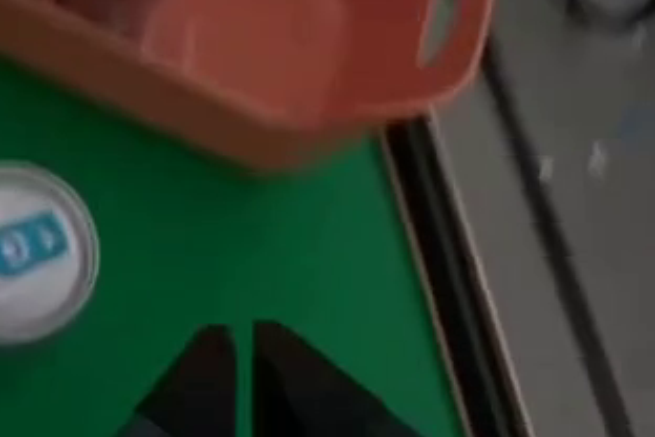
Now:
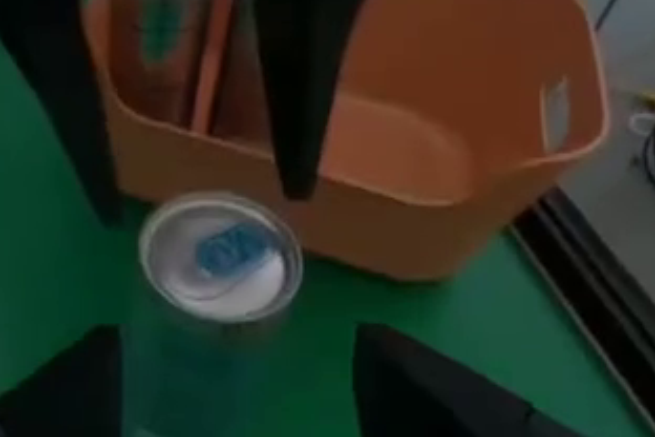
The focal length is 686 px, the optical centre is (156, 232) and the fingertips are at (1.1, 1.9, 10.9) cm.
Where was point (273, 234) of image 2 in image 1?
[76, 222]
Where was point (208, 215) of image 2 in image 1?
out of view
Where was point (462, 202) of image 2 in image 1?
[312, 130]
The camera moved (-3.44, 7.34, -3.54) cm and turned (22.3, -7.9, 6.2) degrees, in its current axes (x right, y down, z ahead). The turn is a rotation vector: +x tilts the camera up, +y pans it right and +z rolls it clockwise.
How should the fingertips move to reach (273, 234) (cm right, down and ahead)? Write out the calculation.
Match in image 1: (76, 222)
Lens distortion: small
Without the rotation = (76, 222) rotated by (-22.3, 7.9, -6.2) degrees = (184, 505)
Disparity in y = 505 − 234 = 271 px
Pixels from centre = 505 − 232 = 273 px
Depth = (focal length × move down − pixels from centre × move ahead) ÷ disparity = (686 × 7.34 − 273 × (-3.54)) ÷ 271 = (5035.24 − (-966.42)) ÷ 271 = 6001.66 ÷ 271 = 22.1 cm
Right of the camera = (x − centre x) × depth ÷ focal length = (273 − 156) × 22.1 ÷ 686 = 3.8 cm
Down from the camera = (y − centre y) × depth ÷ focal length = (234 − 232) × 22.1 ÷ 686 = 0.1 cm
Offset = (right, down, depth) − fingertips = (3.8, 0.1, 22.1) − (1.1, 1.9, 10.9) = (2.7, -1.8, 11.2) cm
Would closing now pinch that exact spot? no
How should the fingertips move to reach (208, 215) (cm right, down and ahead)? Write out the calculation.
Match in image 1: out of view, so can't triangulate
Depth by eye ≈ 22.9 cm
Right of the camera = (x − centre x) × depth ÷ focal length = (208 − 156) × 22.9 ÷ 686 = 1.7 cm
Down from the camera = (y − centre y) × depth ÷ focal length = (215 − 232) × 22.9 ÷ 686 = -0.6 cm
Offset = (right, down, depth) − fingertips = (1.7, -0.6, 22.9) − (1.1, 1.9, 10.9) = (0.6, -2.5, 12.0) cm
Would closing now pinch that exact spot? no
